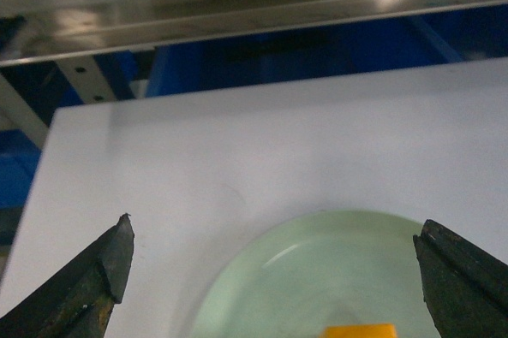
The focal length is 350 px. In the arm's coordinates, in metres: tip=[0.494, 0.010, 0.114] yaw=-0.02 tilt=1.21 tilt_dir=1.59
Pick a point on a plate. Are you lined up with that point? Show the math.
Plate: pixel (302, 272)
Where the gripper would land if lowered vertically: (283, 329)
Gap right in the image ~ 0.014 m
Gap up in the image ~ 0.030 m
Image right, in the arm's axes = (cos(yaw), sin(yaw)) = (cos(-0.02), sin(-0.02)) = (1.000, -0.020)
Image up, in the arm's axes = (-sin(yaw), cos(yaw)) = (0.020, 1.000)
Move = gap right * image right + gap up * image up = 0.014 * (1.000, -0.020) + 0.030 * (0.020, 1.000) = (0.015, 0.030) m
Target = tip + move = (0.494, 0.010) + (0.015, 0.030) = (0.509, 0.040) m
Distance to move = sqrt(0.015**2 + 0.030**2) = 0.034 m
Lined up (within 0.02 m)? 0.034 >= 0.02, so no
